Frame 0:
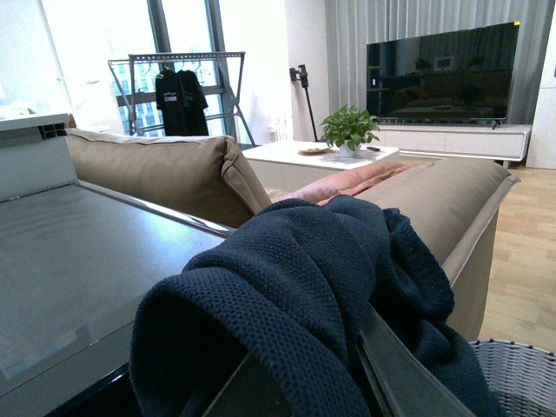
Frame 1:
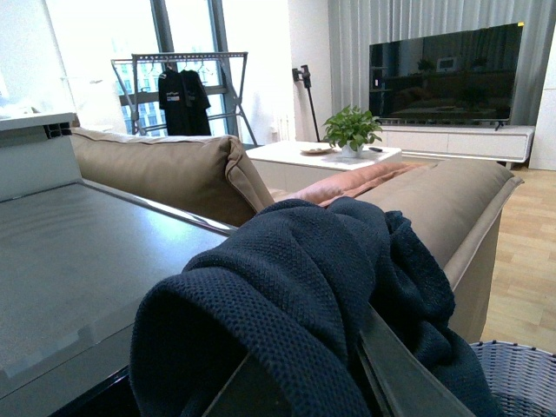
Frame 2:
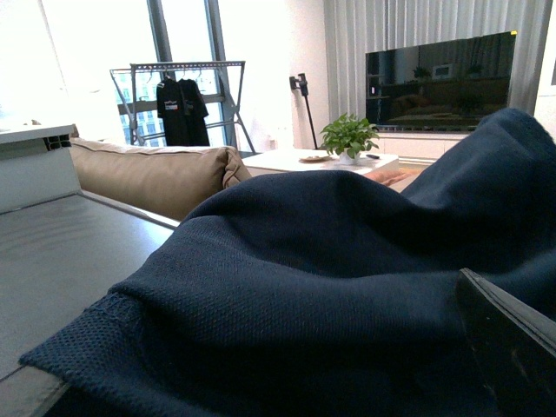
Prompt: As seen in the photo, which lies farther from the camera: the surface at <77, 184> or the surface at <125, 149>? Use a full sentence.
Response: When the surface at <77, 184> and the surface at <125, 149> are compared by camera distance, the farther is the surface at <125, 149>.

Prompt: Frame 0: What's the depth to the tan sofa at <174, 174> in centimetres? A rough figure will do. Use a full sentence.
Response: The tan sofa at <174, 174> lies at roughly 70 centimeters from the camera.

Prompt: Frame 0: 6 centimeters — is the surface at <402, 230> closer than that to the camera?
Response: No.

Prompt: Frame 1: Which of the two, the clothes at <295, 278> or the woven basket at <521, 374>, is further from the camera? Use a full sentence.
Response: Seen from the camera, of the clothes at <295, 278> and the woven basket at <521, 374> the further one is the woven basket.

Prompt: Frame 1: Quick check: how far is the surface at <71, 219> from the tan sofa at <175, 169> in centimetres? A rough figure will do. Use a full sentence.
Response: Between the surface at <71, 219> and the tan sofa at <175, 169>, the distance is 31 centimeters.

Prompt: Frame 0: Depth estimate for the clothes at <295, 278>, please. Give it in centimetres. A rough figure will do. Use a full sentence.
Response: The photo places the clothes at <295, 278> at a depth of 7 centimeters.

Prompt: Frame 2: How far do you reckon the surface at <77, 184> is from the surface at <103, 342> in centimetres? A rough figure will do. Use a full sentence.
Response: In the real scene, the surface at <77, 184> and the surface at <103, 342> are separated by 68 centimeters, point to point.

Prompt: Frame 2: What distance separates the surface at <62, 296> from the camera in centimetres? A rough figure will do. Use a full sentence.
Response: The surface at <62, 296> has a depth from the camera of 28 centimeters.

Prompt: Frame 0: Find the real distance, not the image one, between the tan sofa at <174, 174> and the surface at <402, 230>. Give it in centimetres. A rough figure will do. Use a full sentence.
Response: A string stretched from the tan sofa at <174, 174> to the surface at <402, 230> would measure 65 centimeters.

